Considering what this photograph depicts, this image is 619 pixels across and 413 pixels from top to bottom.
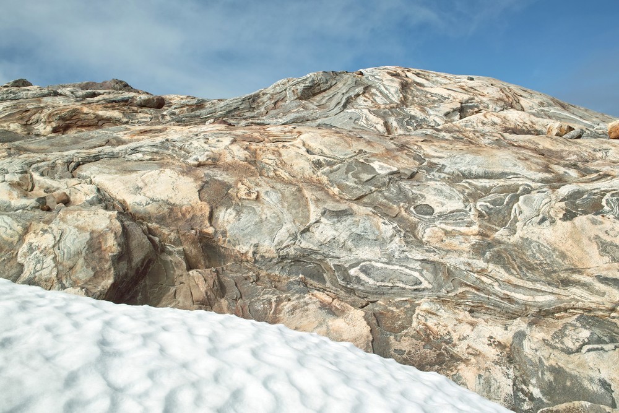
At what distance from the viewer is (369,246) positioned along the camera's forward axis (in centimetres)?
619

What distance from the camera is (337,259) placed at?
20.1ft

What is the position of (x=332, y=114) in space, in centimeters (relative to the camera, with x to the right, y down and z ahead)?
(60, -237, 1012)

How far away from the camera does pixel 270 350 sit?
3.69 metres

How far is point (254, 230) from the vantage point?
255 inches

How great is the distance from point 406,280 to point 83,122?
9.61 meters

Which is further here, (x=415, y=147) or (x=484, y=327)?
(x=415, y=147)

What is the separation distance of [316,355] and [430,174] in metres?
4.38

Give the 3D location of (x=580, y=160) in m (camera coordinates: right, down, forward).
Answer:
(5.19, -0.88, 7.54)

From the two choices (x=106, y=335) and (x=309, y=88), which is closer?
(x=106, y=335)

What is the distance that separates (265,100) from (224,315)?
7.73 meters

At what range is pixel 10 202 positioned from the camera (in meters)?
6.23

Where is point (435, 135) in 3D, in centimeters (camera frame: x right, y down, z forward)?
(278, -157, 869)

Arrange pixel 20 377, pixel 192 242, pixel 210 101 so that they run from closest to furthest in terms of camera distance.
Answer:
pixel 20 377
pixel 192 242
pixel 210 101

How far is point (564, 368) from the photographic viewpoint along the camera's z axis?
462 cm

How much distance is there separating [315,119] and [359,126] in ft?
4.15

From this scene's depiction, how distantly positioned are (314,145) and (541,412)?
557 centimetres

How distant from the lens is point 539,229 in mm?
5781

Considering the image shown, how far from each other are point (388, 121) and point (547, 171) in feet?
12.6

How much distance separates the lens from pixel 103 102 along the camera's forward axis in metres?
11.7

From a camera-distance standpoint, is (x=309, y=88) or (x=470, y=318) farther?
(x=309, y=88)

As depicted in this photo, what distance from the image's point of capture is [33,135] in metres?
9.70

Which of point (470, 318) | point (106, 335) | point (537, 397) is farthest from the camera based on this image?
point (470, 318)
